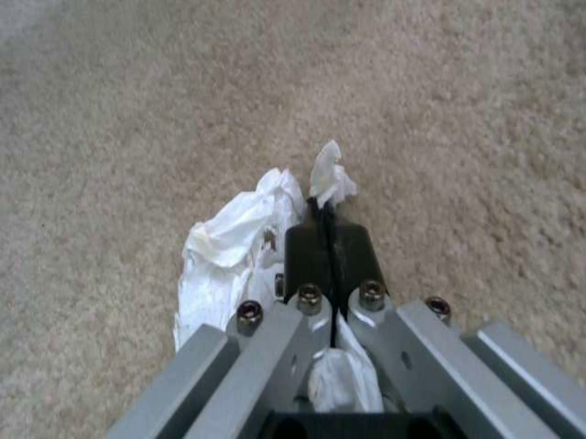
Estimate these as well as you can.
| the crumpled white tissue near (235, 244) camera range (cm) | 12 |
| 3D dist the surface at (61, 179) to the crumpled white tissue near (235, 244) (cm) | 11 |
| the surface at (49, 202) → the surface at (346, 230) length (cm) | 16 |
